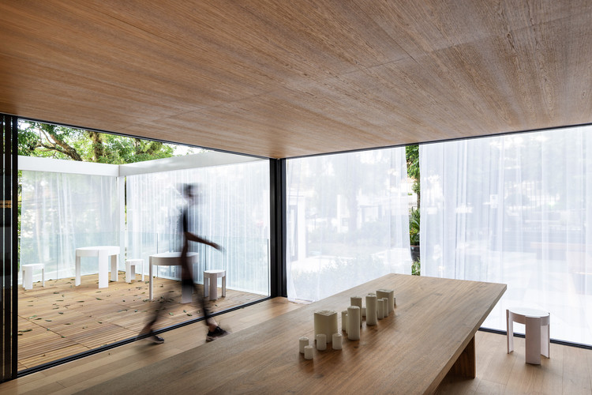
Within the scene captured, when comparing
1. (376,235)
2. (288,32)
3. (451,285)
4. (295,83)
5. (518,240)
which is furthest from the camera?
(376,235)

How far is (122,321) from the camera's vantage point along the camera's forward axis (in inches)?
178

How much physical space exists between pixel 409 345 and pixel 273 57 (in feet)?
5.22

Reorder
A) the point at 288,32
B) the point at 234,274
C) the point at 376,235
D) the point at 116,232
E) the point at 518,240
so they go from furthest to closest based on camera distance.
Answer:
the point at 116,232 > the point at 234,274 > the point at 376,235 > the point at 518,240 > the point at 288,32

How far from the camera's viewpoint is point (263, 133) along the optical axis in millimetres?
3826

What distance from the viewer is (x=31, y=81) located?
2.22 meters

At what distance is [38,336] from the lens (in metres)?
4.04

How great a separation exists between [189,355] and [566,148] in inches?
159

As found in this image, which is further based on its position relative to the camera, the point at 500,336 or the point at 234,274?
the point at 234,274

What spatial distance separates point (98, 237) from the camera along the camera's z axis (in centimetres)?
722

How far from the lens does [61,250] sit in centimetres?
653

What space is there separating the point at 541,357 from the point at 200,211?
5.04 metres

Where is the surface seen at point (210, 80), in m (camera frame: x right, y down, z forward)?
(-0.51, -0.70, 2.23)

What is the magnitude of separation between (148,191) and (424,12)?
278 inches

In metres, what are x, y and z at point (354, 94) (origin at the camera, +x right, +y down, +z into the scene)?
(0.40, -0.71, 2.54)

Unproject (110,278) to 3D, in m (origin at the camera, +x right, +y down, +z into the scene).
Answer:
(-3.50, 1.52, 6.96)

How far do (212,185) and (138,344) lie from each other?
3.05 metres

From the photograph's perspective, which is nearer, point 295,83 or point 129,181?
point 295,83

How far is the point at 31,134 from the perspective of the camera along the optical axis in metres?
9.69

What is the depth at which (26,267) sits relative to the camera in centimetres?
590

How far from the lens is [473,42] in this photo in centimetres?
174

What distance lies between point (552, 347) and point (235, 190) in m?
4.55

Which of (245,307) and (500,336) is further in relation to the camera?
(245,307)
